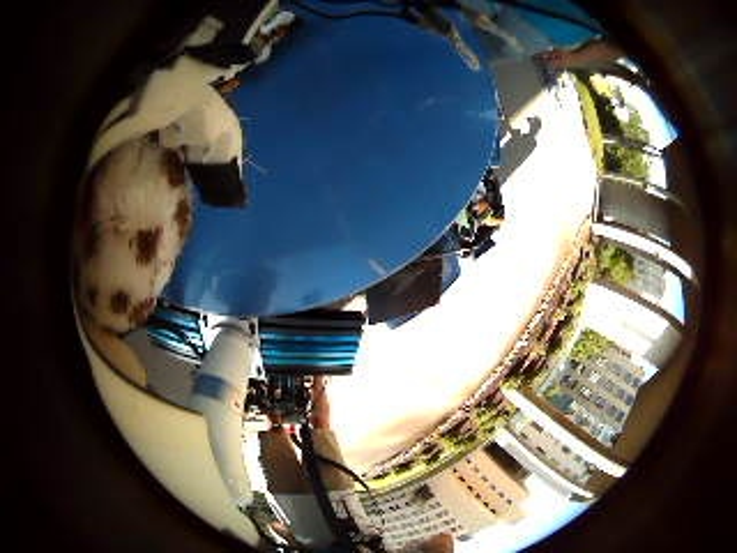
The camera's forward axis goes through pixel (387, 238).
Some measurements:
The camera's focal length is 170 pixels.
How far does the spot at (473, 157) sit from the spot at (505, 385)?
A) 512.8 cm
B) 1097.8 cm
A
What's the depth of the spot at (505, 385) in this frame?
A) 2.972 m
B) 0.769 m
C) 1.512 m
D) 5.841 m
A
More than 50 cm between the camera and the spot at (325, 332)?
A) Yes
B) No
B
